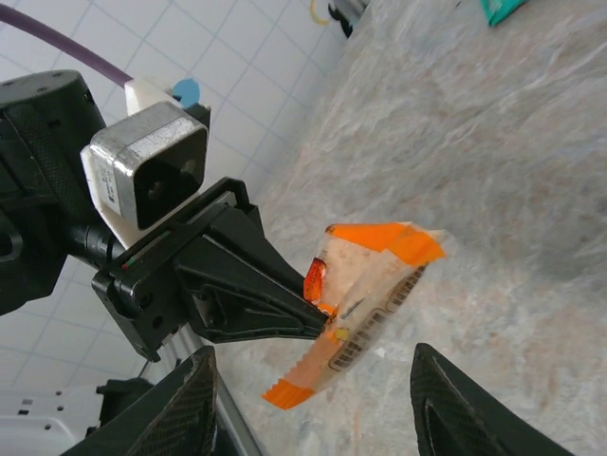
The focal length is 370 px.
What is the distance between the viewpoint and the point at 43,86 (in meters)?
0.201

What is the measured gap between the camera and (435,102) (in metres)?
0.447

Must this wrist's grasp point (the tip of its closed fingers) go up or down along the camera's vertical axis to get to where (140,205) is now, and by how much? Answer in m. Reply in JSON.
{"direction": "up", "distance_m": 0.044}

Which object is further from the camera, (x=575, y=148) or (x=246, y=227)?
(x=575, y=148)

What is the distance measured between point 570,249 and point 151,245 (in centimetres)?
28.1

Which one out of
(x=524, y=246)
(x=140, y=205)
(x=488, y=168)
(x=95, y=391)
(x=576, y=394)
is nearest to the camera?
(x=140, y=205)

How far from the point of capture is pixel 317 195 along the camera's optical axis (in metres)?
0.551

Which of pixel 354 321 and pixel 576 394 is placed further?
pixel 576 394

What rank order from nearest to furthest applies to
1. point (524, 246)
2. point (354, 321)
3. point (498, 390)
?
1. point (354, 321)
2. point (498, 390)
3. point (524, 246)

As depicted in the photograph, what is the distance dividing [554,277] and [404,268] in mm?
210

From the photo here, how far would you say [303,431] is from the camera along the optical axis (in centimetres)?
37.4

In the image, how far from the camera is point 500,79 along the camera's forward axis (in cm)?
38.6

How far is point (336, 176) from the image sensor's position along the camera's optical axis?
0.537 metres

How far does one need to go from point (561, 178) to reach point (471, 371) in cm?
16.9

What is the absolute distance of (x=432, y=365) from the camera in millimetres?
81

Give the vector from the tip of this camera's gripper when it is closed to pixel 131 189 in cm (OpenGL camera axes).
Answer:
(-7.1, 5.0, -4.9)

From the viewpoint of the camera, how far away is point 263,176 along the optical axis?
0.771 meters

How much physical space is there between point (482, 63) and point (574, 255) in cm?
25.8

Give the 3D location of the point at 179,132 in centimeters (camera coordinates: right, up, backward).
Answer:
(-5.3, 4.0, -15.3)

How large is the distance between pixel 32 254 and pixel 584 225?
37.4 centimetres

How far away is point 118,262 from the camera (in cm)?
17.9

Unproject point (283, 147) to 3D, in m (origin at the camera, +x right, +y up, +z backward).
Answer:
(-0.050, 0.169, -0.780)

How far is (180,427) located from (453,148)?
15.29 inches

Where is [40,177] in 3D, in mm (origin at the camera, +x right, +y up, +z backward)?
(-150, 29, -206)

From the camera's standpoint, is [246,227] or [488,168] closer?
[246,227]

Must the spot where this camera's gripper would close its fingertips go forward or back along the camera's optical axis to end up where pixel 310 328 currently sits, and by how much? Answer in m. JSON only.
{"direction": "forward", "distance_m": 0.081}

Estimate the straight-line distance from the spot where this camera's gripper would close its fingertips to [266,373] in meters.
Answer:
0.394
